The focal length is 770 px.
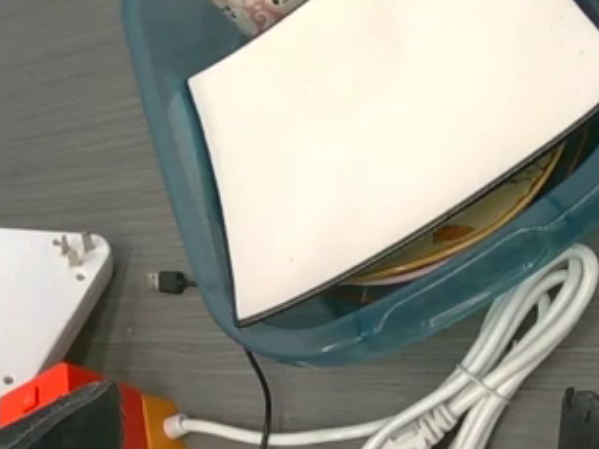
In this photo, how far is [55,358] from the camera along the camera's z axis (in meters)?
0.50

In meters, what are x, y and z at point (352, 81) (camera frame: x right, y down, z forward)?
(0.029, -0.077, 0.427)

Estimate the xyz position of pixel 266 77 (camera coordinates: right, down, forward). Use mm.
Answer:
(-19, -87, 476)

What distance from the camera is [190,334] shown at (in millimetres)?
506

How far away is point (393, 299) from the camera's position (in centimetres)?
33.7

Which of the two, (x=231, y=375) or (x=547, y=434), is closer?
(x=547, y=434)

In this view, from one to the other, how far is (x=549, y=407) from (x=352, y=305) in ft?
0.37

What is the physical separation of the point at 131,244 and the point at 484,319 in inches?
11.36

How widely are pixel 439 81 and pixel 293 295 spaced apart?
0.13 m

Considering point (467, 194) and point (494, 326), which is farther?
point (494, 326)

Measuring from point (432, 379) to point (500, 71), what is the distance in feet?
0.53

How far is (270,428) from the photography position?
0.44 m

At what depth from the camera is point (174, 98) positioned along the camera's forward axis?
1.598 ft

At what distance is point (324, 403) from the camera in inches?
16.95

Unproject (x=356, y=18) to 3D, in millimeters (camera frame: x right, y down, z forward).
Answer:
(33, -117, 453)

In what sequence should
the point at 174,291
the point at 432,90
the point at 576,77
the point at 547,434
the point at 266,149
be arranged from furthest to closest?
the point at 174,291 > the point at 266,149 > the point at 432,90 > the point at 547,434 > the point at 576,77

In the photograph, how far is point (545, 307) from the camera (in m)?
0.37

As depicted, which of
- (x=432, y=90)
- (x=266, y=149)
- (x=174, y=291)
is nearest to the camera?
(x=432, y=90)

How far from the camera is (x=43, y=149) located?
67.7cm

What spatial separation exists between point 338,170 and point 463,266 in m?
0.10

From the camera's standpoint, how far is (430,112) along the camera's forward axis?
37.7cm

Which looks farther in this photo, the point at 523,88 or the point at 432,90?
the point at 432,90

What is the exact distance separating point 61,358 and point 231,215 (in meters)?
0.17
